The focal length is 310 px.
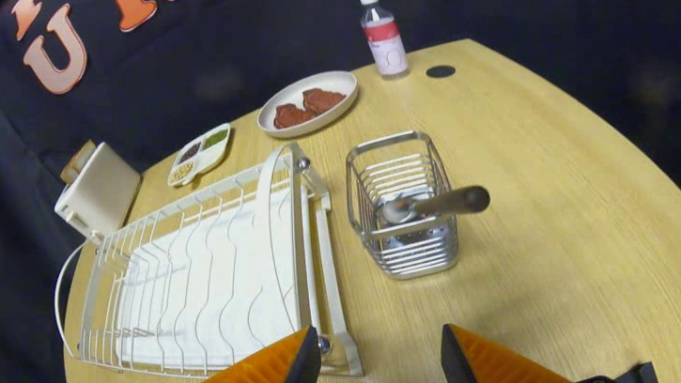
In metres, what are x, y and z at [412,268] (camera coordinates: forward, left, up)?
(0.218, -0.053, -0.065)

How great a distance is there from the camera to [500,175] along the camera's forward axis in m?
0.27

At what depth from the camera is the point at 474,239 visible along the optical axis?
0.23 m

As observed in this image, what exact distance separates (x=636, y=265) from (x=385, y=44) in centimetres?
47.7

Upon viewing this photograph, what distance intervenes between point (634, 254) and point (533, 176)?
0.443 ft

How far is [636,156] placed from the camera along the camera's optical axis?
0.22 m

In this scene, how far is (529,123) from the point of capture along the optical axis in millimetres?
310

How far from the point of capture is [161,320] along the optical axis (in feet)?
1.00

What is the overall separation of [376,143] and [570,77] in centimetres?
77.0

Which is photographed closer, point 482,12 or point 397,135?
point 397,135

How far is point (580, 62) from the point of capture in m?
0.57

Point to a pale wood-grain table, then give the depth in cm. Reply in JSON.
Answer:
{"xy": [592, 252], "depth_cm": 18.2}

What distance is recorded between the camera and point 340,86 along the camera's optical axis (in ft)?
1.73

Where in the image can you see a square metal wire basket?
[404, 210]

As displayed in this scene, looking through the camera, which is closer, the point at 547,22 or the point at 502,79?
the point at 502,79

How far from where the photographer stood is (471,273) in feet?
0.70

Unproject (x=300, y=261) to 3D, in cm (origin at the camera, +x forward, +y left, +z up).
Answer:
(20.5, 2.8, -5.5)

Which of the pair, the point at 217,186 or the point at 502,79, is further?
the point at 502,79

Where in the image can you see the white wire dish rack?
(207, 281)

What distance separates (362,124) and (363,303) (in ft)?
0.95
